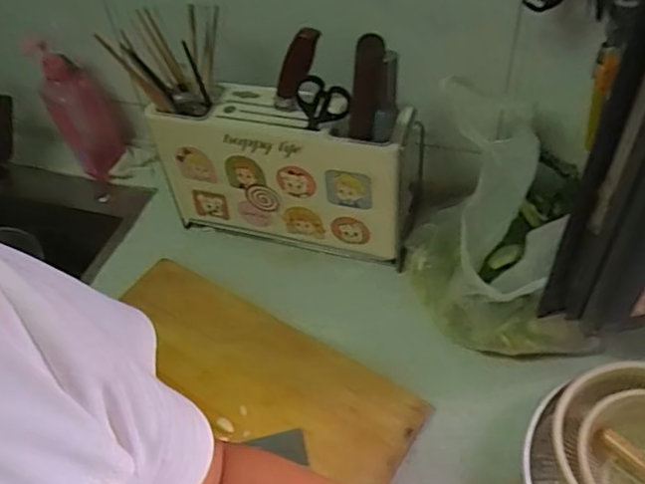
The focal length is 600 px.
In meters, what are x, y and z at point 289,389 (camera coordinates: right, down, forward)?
(-0.042, 0.185, 0.744)

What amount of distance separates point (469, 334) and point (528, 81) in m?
0.340

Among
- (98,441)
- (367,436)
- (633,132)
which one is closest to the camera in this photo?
(98,441)

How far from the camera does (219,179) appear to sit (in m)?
0.833

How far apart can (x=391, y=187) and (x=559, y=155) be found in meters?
0.273

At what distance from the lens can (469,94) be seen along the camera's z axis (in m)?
0.736

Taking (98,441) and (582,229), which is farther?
(582,229)

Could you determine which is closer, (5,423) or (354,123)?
(5,423)

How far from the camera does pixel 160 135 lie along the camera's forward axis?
0.804 meters

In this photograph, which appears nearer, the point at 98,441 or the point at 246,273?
the point at 98,441

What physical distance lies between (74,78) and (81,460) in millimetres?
880

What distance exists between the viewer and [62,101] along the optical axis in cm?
95.8

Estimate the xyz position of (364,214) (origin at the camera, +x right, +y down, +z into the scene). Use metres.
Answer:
(0.057, -0.037, 0.796)

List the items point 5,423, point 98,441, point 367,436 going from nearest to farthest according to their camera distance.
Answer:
point 5,423 < point 98,441 < point 367,436

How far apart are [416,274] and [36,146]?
759 millimetres

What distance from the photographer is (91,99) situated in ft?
3.295

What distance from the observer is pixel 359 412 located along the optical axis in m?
0.711

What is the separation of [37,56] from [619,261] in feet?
2.838

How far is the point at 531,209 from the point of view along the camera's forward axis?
0.809m

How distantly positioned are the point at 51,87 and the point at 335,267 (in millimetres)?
531

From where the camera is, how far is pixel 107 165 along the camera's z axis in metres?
1.056

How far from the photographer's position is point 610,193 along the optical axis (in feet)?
1.728

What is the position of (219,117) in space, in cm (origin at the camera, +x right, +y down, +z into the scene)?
(-13.5, -16.4, 78.1)
